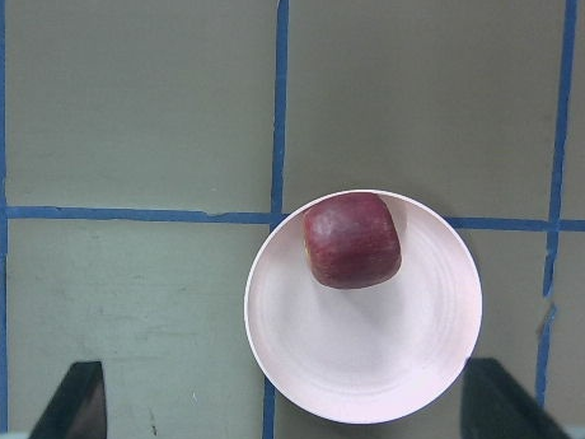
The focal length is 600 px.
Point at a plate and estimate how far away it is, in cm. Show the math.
Position in the image: (368, 360)
Edge pixels: (244, 307), (481, 307)
Span in the image = 481 - 244 = 237 px
Physical span ~ 19.8 cm
Distance from the camera = focal length * physical span / span in the image = 600 * 19.8 / 237 = 50.1 cm
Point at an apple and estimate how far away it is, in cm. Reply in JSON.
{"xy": [352, 241], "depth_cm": 44.4}
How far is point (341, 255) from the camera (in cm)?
44.7
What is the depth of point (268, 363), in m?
0.51
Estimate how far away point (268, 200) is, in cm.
51.7
